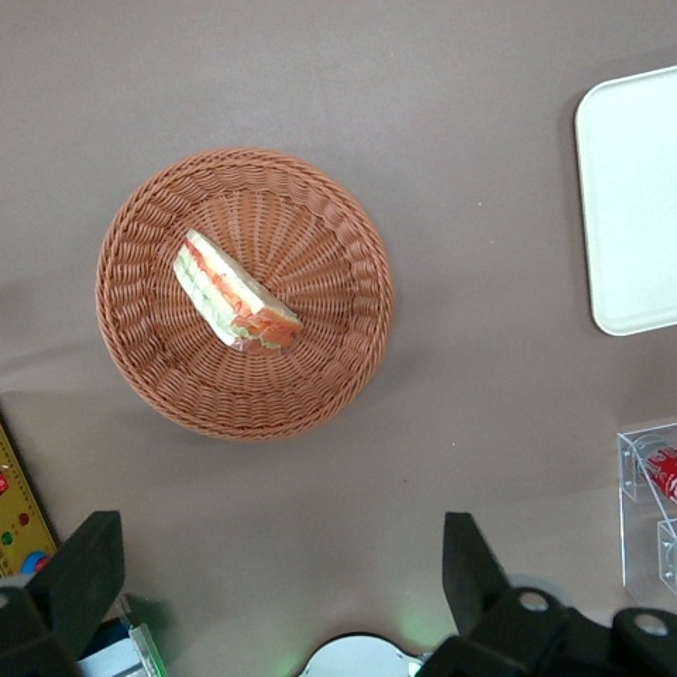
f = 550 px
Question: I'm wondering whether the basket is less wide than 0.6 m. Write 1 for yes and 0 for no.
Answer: 1

